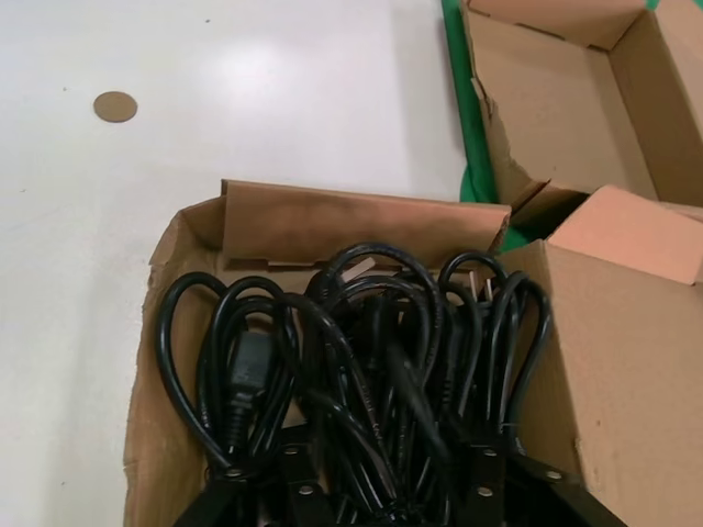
- Distance of the tray near (352,220) from the lens, in centimetres? Roughly is fine.
- Approx. 25 cm
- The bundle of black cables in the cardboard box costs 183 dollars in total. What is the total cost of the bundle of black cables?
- 183 dollars
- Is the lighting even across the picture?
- No, there is a bright glare on the white surface near the top, while the bottom of the picture is darker.
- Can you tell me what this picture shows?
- An open cardboard box full of coiled black cables sits on a white surface, with more open cardboard to the right, a bit of green material, and a small round brown disc at the upper left.
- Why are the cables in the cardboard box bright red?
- The cables in the box are actually black, not red.
- What's the distance to pixel (84,146) from the camera position, in centimetres? Roughly is fine.
- Approx. 27 cm
